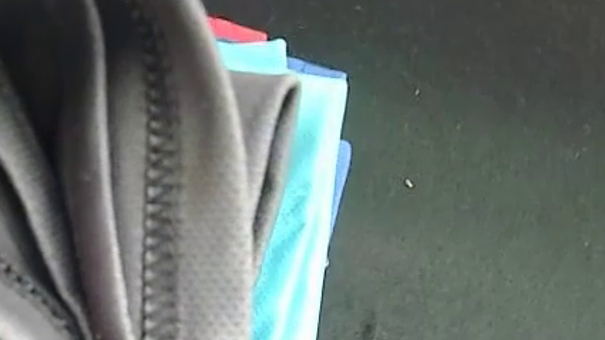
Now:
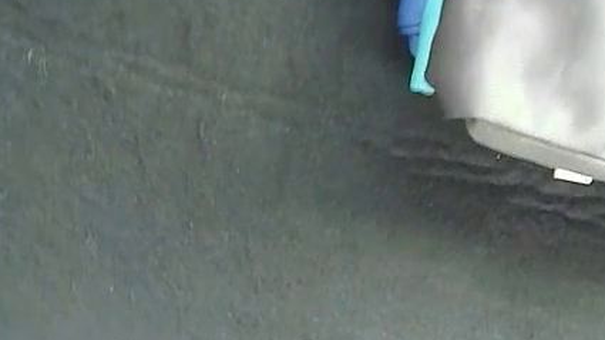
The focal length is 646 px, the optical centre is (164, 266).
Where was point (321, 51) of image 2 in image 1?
out of view
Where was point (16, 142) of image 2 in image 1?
out of view
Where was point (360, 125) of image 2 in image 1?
out of view
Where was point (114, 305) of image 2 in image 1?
out of view
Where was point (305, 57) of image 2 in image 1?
out of view
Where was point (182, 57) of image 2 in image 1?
out of view
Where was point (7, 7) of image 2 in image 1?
out of view
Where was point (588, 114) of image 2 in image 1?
out of view
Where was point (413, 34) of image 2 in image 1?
out of view
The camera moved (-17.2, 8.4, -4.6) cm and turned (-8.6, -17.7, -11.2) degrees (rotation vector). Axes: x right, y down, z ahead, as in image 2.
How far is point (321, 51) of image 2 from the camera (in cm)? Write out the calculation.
In image 1: out of view, so can't triangulate
Depth ~ 26.5 cm
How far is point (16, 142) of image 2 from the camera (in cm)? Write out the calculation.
In image 1: out of view, so can't triangulate
Depth ~ 27.2 cm
